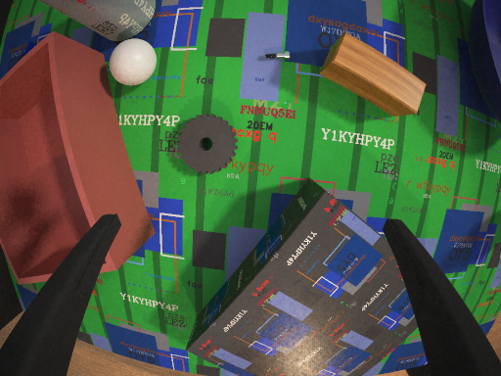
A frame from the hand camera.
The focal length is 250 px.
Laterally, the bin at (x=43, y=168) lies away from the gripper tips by 24.8 cm to the left.
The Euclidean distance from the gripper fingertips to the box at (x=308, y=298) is 12.4 cm.
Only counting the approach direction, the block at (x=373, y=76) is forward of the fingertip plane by 11.4 cm.
